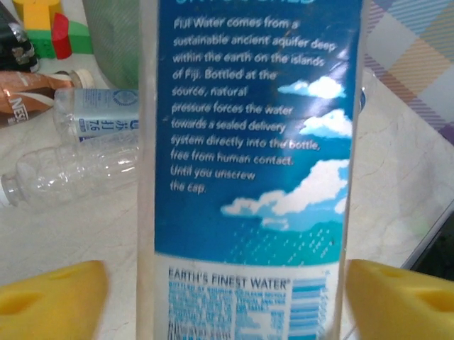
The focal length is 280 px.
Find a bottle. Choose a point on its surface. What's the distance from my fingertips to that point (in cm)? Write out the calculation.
Where the fingertips would meet: at (225, 276), depth ~ 9.3 cm
Bottle: at (251, 170), depth ~ 5.7 cm
Forward = object depth - fingertip depth = 5.7 - 9.3 = -3.6 cm
Right of the fingertips ~ 0.5 cm
Down from the fingertips ~ -3.5 cm
Straight-line distance = sqrt(forward**2 + right**2 + down**2) = sqrt((-3.6)**2 + 0.5**2 + (-3.5)**2) = 5.0 cm
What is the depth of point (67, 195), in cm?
28.0
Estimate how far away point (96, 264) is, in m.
0.09
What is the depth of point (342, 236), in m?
0.06
